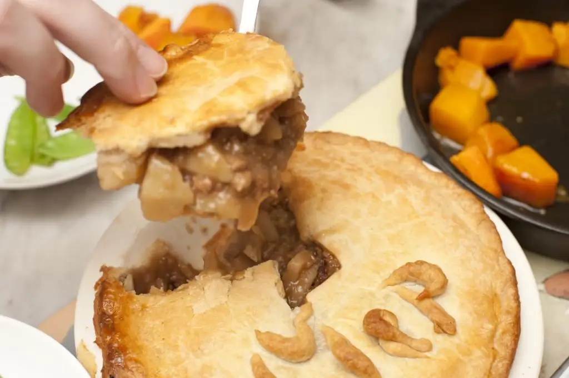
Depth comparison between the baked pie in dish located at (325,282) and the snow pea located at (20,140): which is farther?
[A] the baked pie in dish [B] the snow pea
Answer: B
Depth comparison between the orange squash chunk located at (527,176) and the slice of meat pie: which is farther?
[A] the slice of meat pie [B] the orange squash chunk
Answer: B
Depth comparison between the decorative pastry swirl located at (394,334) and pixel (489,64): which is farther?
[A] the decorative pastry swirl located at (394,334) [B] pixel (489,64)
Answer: B
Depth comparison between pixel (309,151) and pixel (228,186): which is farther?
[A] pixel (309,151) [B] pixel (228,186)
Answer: A
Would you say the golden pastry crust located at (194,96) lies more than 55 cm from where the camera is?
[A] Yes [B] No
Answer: B
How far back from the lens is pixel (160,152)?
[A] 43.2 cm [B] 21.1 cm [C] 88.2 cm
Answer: A
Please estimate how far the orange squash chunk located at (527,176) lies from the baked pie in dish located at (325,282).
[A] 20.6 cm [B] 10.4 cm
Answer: A
